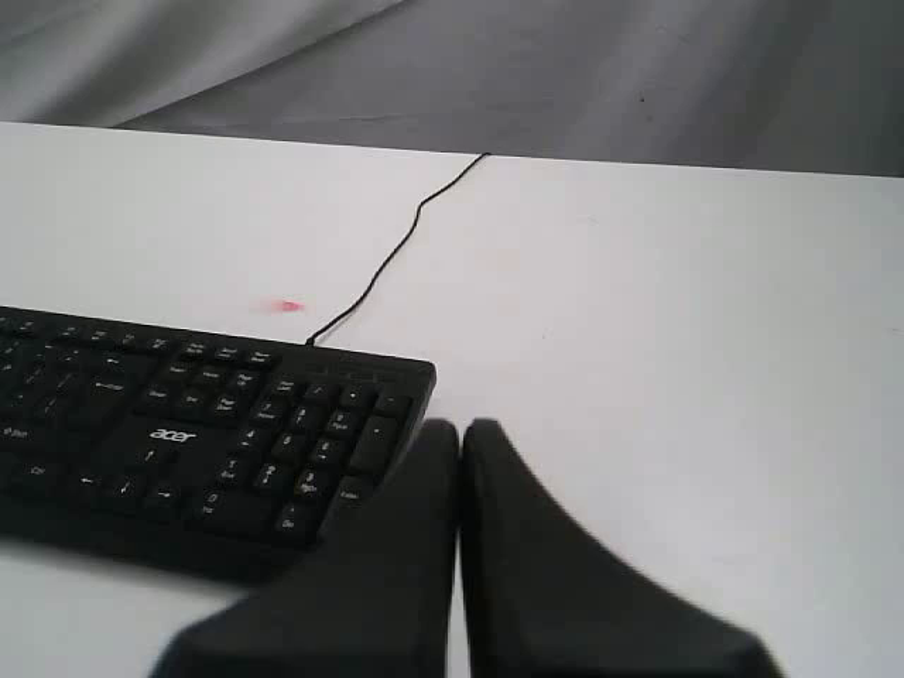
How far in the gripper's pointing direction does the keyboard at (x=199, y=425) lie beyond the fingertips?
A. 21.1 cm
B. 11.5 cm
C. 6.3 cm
A
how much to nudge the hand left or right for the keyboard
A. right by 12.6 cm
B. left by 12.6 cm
B
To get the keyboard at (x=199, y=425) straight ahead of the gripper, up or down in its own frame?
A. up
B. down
B
